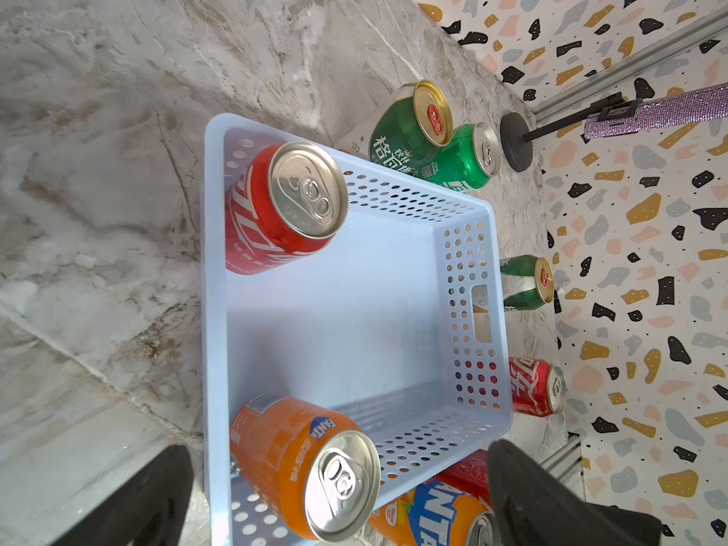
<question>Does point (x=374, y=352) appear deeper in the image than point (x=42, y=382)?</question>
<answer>yes</answer>
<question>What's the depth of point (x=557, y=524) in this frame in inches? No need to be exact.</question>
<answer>approx. 3 in</answer>
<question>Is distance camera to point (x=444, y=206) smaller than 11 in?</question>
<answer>no</answer>
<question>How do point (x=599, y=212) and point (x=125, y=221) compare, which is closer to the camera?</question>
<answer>point (x=125, y=221)</answer>
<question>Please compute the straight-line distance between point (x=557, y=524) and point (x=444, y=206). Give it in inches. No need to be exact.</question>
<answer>approx. 13 in</answer>
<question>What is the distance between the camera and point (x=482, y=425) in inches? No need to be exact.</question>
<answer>approx. 14 in</answer>
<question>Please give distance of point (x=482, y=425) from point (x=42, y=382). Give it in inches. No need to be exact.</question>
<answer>approx. 16 in</answer>
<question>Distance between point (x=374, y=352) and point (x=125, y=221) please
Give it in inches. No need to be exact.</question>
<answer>approx. 10 in</answer>
